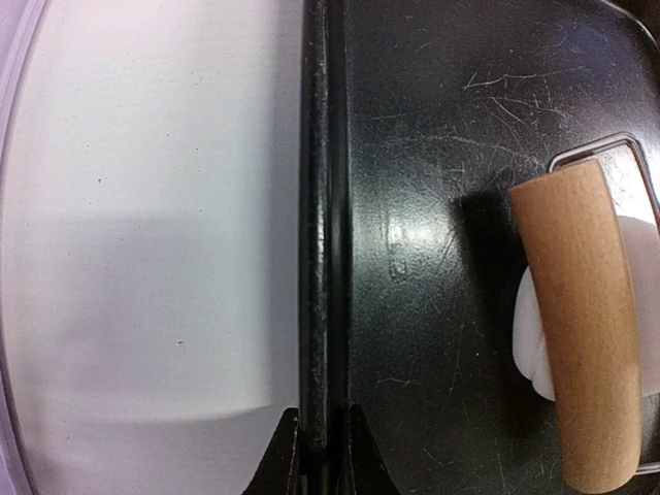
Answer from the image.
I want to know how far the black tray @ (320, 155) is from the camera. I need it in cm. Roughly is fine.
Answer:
8 cm
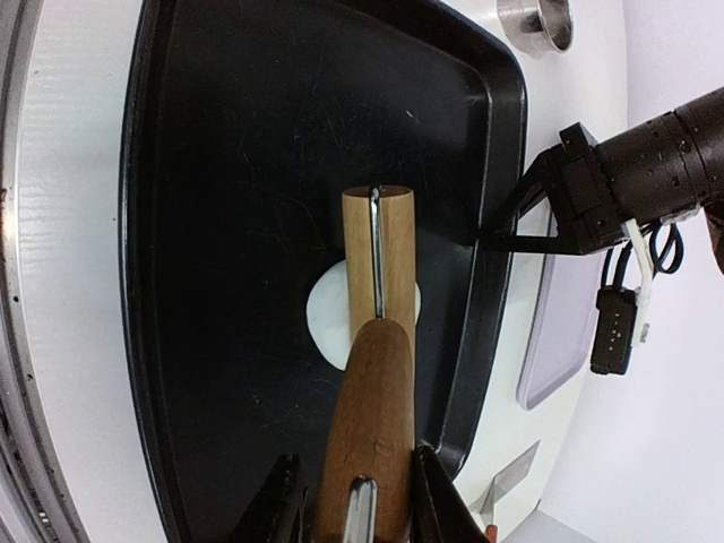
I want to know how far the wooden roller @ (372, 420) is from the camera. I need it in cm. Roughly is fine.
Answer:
9 cm
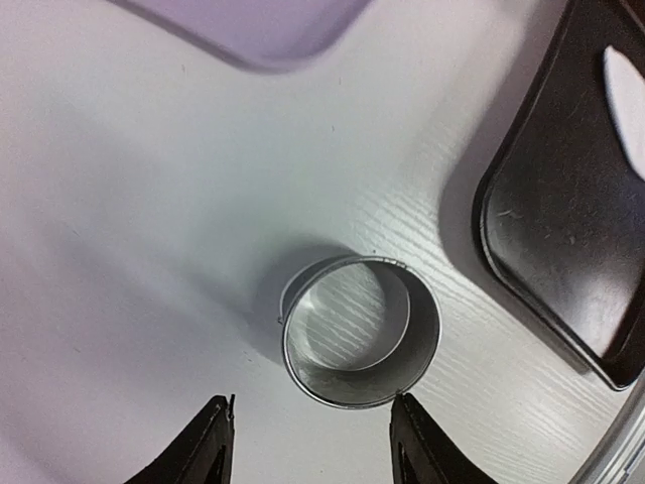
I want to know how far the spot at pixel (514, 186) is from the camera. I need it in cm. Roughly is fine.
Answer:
18 cm
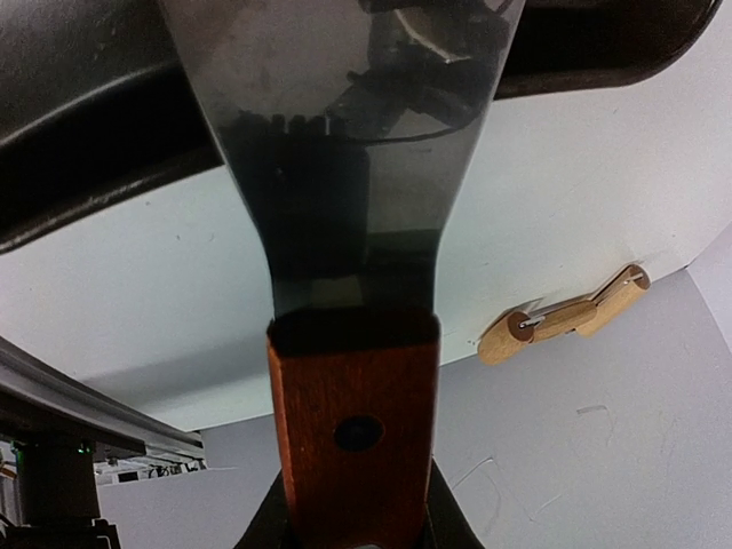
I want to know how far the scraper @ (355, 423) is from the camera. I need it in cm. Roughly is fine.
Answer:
6 cm
